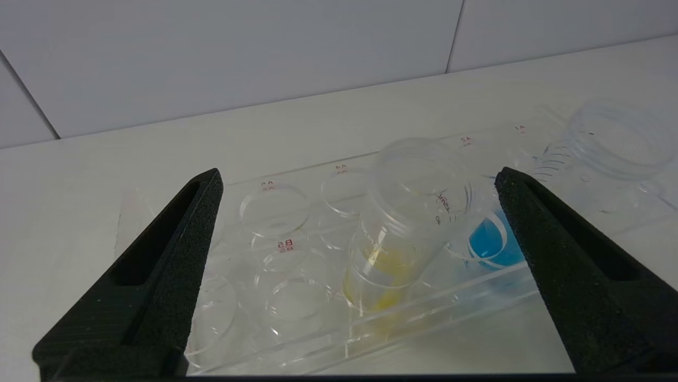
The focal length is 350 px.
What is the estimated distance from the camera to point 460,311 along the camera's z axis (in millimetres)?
199

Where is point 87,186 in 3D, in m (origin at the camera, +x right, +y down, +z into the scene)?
(-0.199, -0.003, 0.268)

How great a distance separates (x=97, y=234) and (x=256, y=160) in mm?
126

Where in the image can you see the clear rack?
(295, 342)

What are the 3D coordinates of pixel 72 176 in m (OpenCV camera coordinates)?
(-0.216, -0.012, 0.275)

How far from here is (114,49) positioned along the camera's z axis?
0.896 ft

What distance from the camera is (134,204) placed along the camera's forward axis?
25.5 cm

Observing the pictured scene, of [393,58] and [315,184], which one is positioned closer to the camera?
[315,184]

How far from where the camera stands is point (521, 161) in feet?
0.969

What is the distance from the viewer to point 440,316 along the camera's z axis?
19.6 centimetres

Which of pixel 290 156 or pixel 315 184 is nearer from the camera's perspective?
pixel 315 184

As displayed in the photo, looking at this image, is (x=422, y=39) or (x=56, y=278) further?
(x=422, y=39)

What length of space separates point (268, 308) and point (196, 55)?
22.8 centimetres

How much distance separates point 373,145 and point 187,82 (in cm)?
17.8

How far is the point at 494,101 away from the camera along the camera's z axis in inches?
14.30

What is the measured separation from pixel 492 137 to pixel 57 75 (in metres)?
0.373

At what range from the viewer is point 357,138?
31.4 cm

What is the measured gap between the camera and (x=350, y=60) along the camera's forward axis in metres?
0.352
